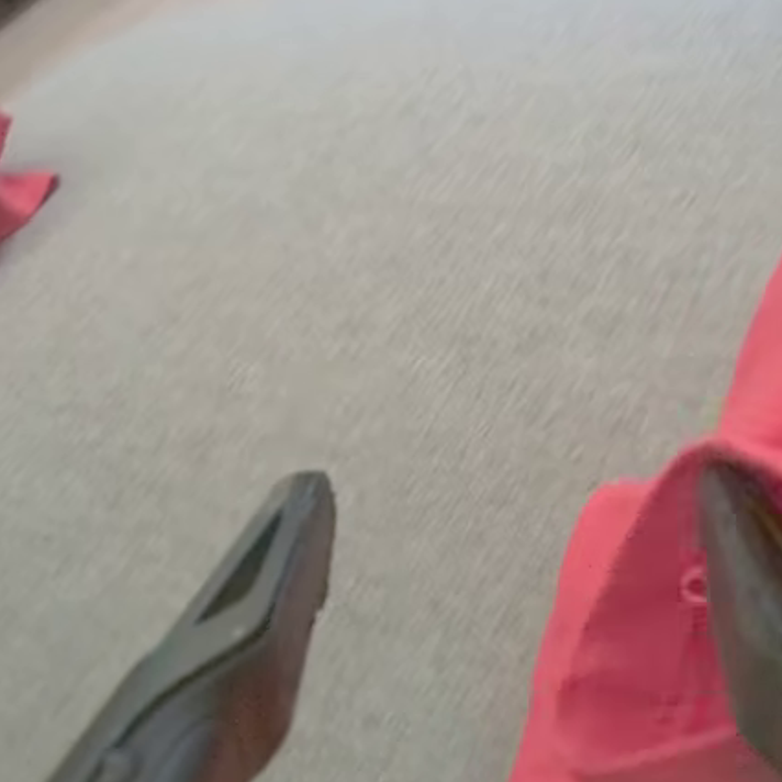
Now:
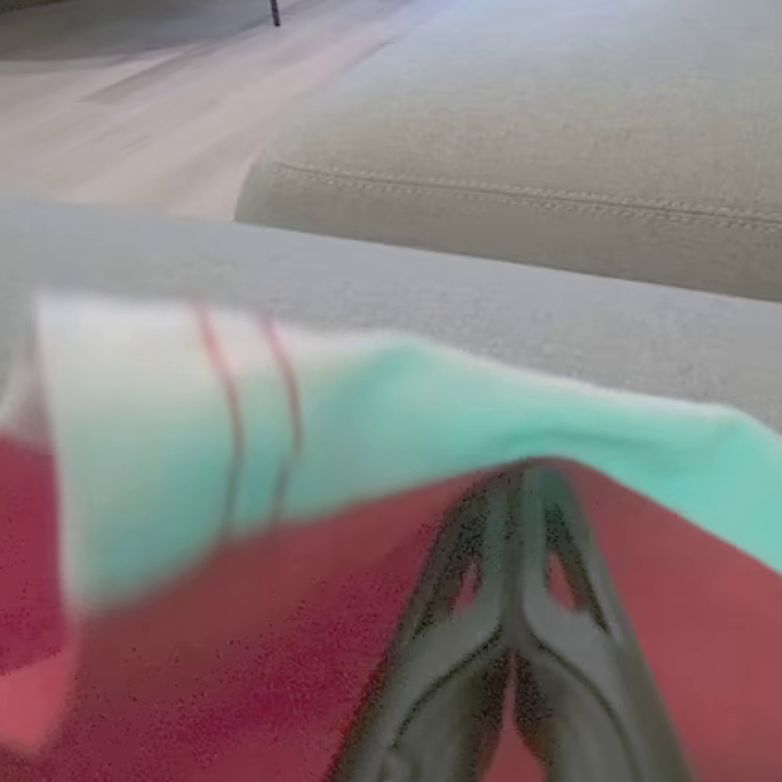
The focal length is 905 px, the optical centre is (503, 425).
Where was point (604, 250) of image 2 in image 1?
out of view
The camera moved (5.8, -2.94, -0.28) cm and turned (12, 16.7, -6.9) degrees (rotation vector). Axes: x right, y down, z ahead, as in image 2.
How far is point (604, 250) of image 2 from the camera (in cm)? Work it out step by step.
Match in image 1: out of view, so can't triangulate
Depth by eye ≈ 50.9 cm
